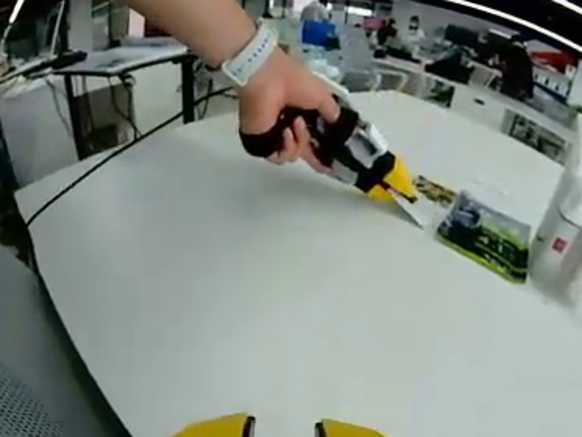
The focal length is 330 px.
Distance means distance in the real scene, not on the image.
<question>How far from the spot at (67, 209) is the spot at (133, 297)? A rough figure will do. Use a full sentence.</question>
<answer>The spot at (133, 297) and the spot at (67, 209) sit about 7 inches from each other.</answer>
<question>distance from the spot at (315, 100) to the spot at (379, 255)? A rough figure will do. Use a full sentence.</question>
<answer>The spot at (315, 100) and the spot at (379, 255) sit about 6 inches from each other.</answer>
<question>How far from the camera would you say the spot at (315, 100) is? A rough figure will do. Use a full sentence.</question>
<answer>In this image, the depth of the spot at (315, 100) is roughly 12 inches.</answer>
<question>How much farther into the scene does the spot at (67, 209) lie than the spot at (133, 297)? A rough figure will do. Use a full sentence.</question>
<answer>Measured from the camera, the spot at (67, 209) sits behind the spot at (133, 297) by 4 inches.</answer>
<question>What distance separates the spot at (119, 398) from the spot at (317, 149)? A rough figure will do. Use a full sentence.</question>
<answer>In the real scene, the spot at (119, 398) and the spot at (317, 149) are separated by 11 inches, point to point.</answer>
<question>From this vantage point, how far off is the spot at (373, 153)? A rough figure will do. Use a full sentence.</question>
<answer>The spot at (373, 153) appears at a camera distance of 13 inches.</answer>
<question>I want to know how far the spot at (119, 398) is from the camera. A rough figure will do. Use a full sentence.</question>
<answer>Relative to the camera, the spot at (119, 398) sits at a depth of 6 inches.</answer>
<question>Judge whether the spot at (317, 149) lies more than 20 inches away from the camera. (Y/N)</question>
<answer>N.</answer>
